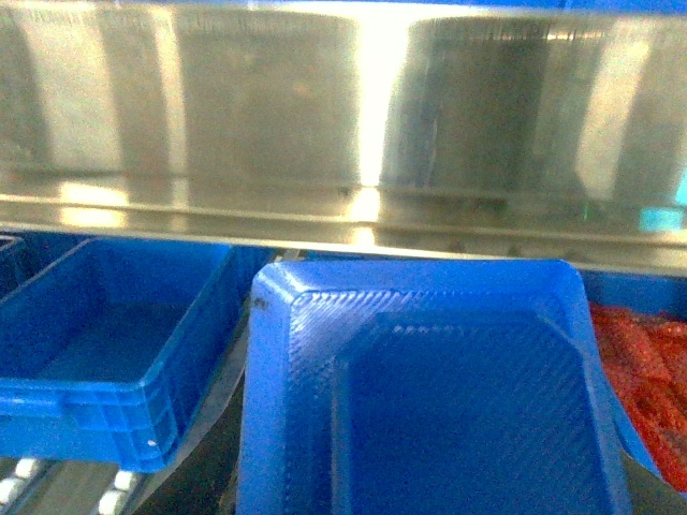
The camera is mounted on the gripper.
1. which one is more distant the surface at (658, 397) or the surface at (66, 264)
the surface at (66, 264)
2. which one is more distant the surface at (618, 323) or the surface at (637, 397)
the surface at (618, 323)
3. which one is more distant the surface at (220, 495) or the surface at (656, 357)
the surface at (656, 357)
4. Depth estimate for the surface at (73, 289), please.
81.8 cm
